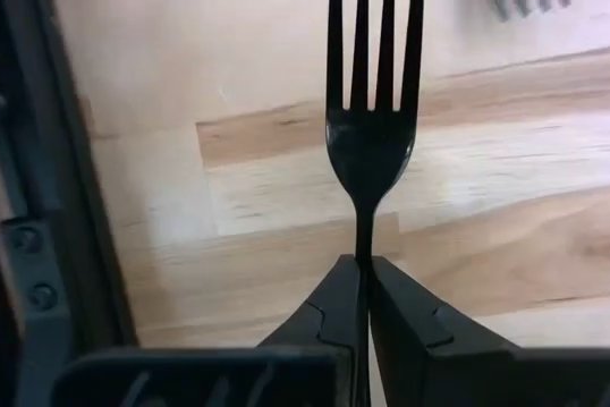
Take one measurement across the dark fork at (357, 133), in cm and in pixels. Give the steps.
True span: about 2.4 cm
Endpoints: (326, 132), (413, 136)
Span in pixels = sqrt((413 - 326)^2 + (136 - 132)^2) = 87 px
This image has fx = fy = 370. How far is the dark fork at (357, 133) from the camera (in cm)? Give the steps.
Distance from the camera = focal length * true span / span in pixels = 370 * 2.4 / 87 = 10.2 cm
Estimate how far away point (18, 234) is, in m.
0.12
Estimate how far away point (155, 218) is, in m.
0.14
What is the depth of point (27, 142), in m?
0.12
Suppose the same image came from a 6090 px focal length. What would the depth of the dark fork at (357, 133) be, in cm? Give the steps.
Distance from the camera = focal length * true span / span in pixels = 6090 * 2.4 / 87 = 168.0 cm
